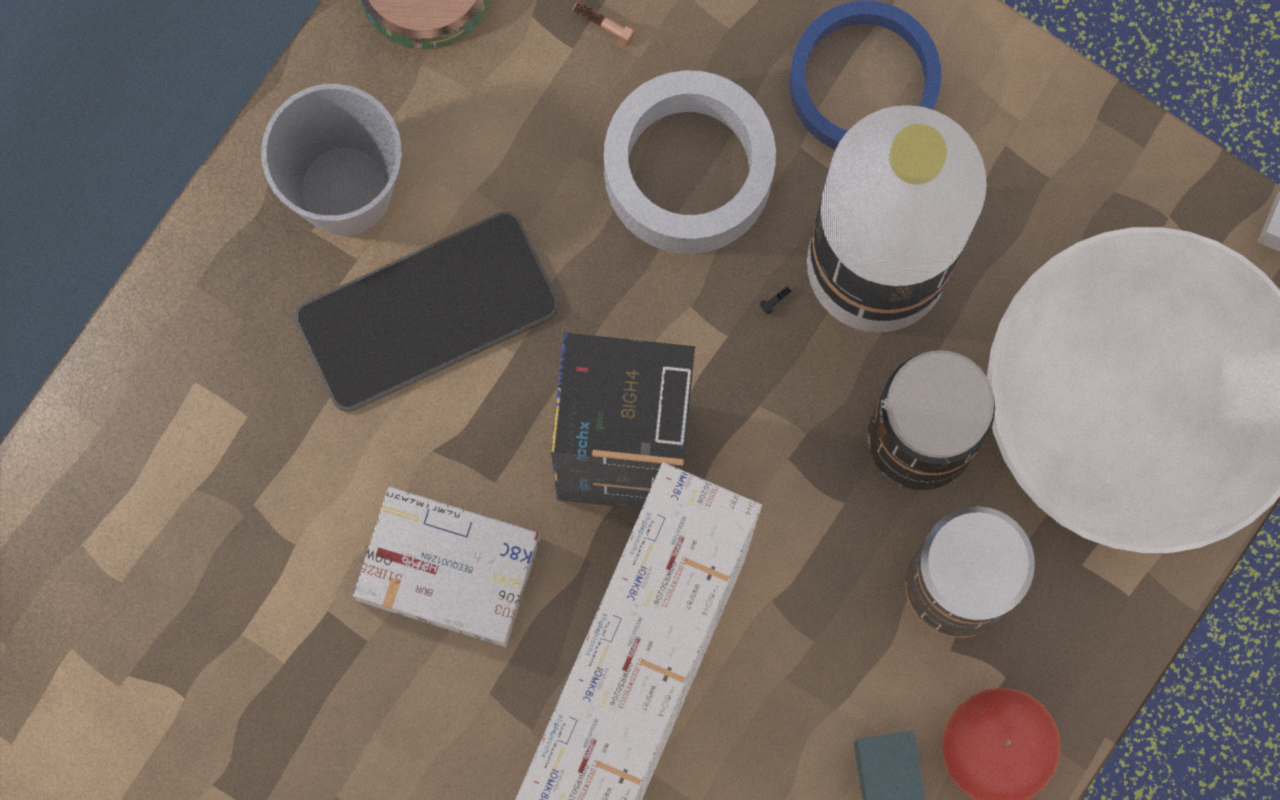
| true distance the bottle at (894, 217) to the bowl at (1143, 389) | 0.32 metres |
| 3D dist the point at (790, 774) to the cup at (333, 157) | 0.47 metres |
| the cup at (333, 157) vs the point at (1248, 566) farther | The point at (1248, 566) |
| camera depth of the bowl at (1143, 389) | 2.24 metres |
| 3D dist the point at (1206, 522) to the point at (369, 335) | 0.52 metres |
